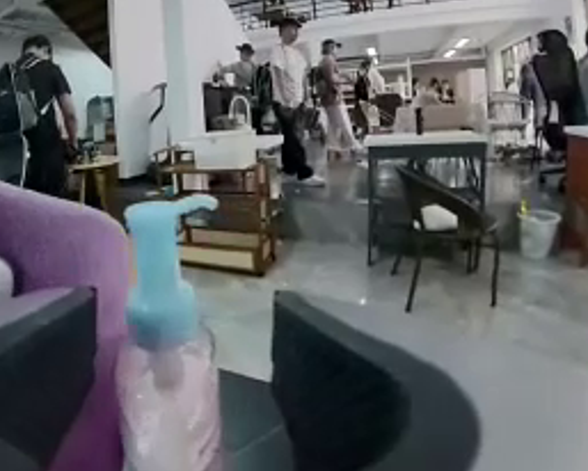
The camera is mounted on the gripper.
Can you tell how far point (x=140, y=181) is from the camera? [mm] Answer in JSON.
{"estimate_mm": 3155}
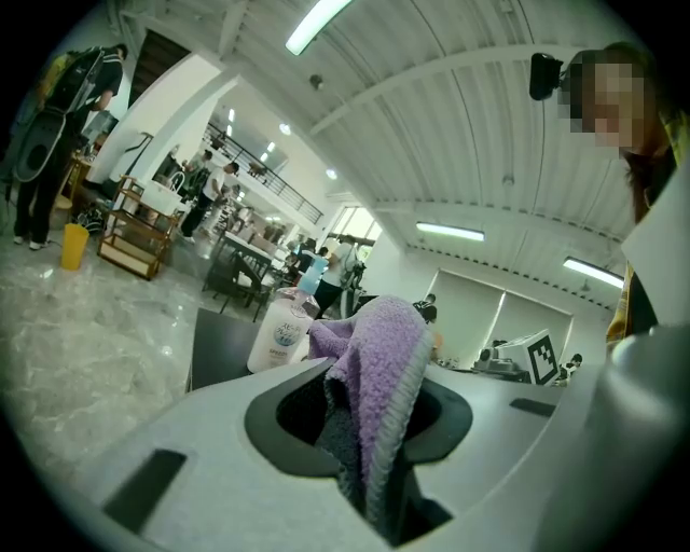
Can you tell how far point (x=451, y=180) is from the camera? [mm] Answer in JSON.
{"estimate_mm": 1877}
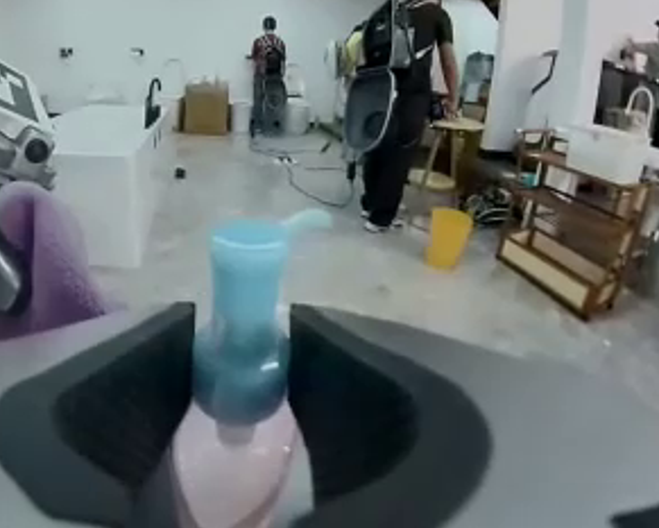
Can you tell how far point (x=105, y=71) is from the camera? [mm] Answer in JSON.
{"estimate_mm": 3518}
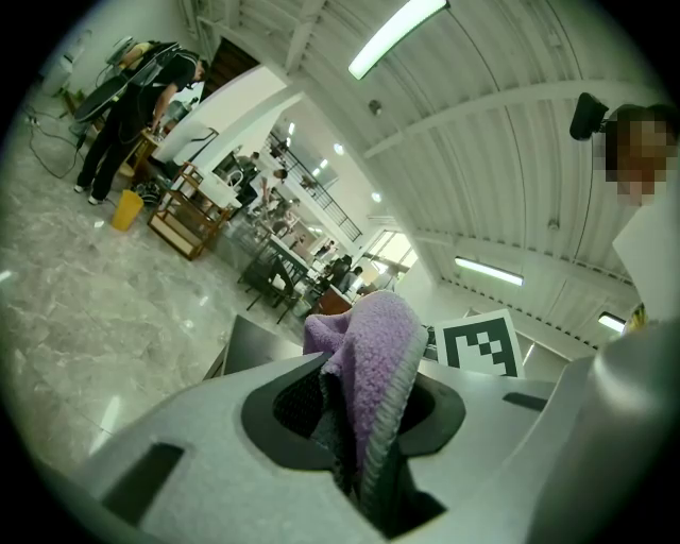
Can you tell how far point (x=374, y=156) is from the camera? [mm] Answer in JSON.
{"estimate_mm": 2385}
